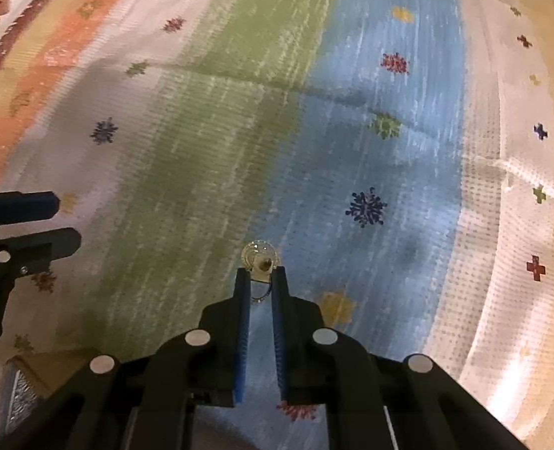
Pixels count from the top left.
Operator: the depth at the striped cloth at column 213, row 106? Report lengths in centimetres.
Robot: I'd say 19.3 centimetres.
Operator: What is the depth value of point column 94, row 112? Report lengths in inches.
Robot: The camera is 7.8 inches from point column 94, row 112.
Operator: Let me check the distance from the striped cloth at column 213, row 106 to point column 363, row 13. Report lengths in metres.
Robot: My estimate is 0.152 metres.
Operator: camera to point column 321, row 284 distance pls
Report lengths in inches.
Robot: Approximately 6.6 inches.
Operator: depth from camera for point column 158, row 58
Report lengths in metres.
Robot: 0.206 metres from the camera.
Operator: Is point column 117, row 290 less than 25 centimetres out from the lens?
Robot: yes
